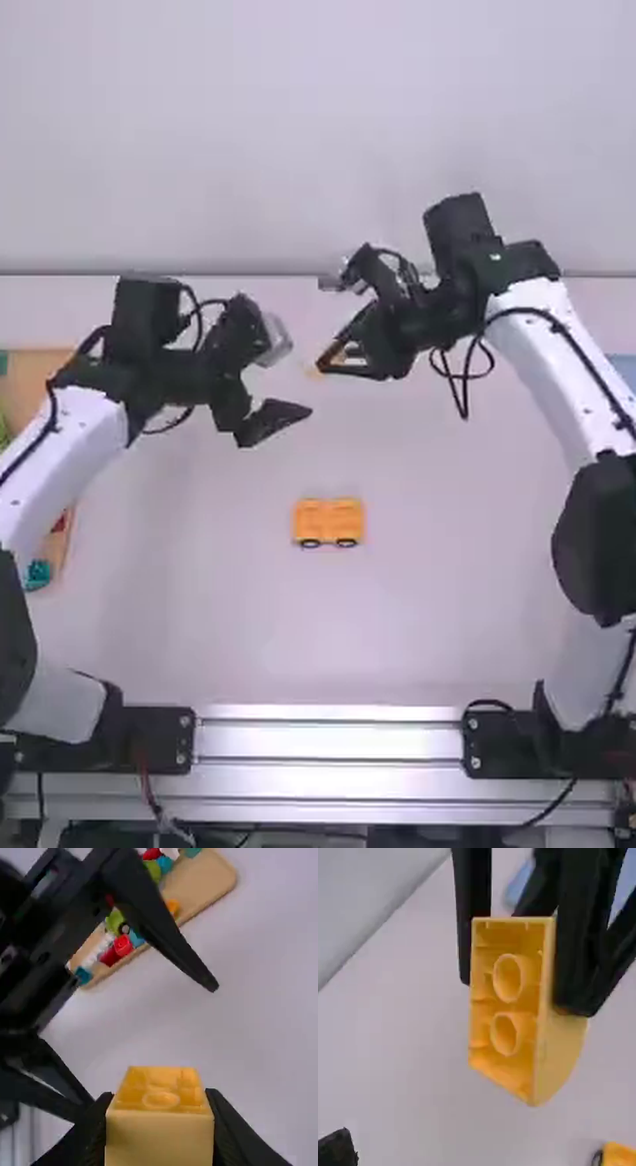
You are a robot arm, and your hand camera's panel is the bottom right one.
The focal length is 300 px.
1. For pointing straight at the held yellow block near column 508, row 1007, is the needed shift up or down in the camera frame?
up
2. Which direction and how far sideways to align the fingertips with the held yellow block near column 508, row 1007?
right by 2 millimeters
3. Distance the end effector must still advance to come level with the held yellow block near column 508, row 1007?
8 millimeters
